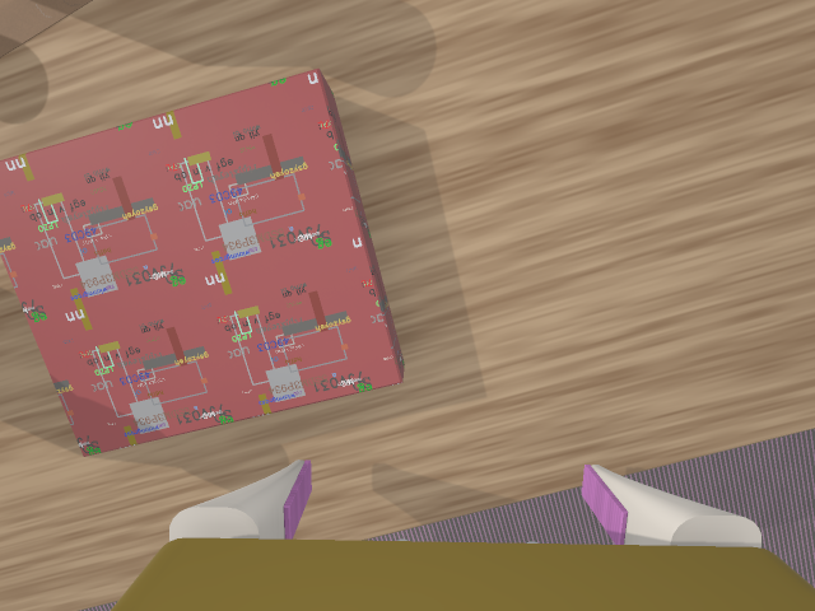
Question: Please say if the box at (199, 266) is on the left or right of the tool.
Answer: left

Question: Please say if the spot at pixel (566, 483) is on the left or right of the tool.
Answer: right

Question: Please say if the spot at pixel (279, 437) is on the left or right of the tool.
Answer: left

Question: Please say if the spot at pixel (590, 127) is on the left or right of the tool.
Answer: right

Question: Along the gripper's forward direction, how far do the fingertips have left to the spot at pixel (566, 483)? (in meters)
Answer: 0.016

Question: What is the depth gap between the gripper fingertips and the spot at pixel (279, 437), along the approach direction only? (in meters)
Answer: 0.019

